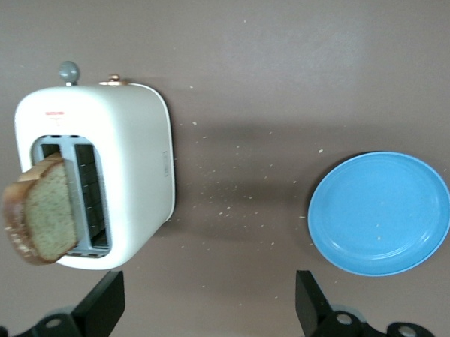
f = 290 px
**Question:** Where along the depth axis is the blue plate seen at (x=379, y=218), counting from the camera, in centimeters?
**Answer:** 44.1 cm

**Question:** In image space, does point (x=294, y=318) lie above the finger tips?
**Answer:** no

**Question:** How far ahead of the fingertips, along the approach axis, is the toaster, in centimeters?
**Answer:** 15.2 cm

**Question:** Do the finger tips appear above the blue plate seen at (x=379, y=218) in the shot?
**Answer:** no

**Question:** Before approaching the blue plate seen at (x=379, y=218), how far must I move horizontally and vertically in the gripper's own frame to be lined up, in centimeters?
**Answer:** right by 23.9 cm and down by 4.0 cm

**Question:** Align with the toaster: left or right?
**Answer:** left

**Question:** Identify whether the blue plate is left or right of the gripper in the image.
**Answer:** right

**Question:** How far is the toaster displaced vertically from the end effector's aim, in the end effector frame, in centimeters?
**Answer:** up by 8.9 cm

